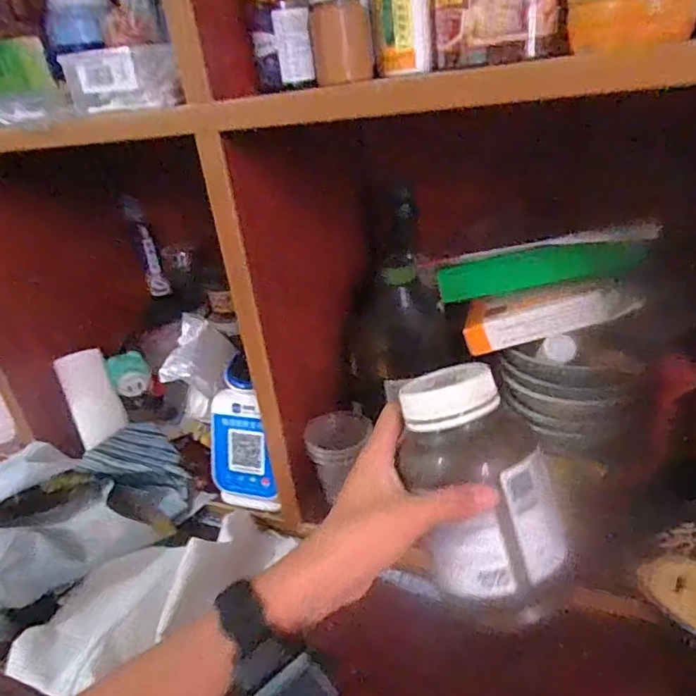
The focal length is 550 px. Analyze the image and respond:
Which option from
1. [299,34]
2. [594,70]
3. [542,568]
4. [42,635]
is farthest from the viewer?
[42,635]

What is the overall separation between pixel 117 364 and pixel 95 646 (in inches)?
14.26

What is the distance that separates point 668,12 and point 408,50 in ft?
0.523

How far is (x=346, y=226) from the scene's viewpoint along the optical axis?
1.908 feet

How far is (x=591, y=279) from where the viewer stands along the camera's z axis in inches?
20.32

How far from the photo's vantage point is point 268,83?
40.5 centimetres

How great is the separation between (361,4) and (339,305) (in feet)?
0.974

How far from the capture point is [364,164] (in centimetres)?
56.2

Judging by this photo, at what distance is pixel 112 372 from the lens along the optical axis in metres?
0.701

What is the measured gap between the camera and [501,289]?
0.557m

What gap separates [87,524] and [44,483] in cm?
7.0

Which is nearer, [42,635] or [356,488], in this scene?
[356,488]

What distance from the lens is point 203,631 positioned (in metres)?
0.335

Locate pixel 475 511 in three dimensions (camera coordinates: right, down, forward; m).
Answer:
(0.078, 0.101, 0.337)

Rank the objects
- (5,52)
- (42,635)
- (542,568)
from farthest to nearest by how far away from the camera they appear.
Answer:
(5,52) → (42,635) → (542,568)

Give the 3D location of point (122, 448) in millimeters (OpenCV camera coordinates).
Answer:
(-253, 112, 611)

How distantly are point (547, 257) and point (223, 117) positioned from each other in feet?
1.076

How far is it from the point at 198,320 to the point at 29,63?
1.045ft

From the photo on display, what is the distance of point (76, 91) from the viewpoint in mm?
419

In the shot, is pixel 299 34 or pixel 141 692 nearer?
pixel 141 692

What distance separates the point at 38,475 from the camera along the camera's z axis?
0.592m

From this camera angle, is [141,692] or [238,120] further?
[238,120]

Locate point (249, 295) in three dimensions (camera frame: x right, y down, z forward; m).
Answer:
(-0.080, -0.042, 0.442)
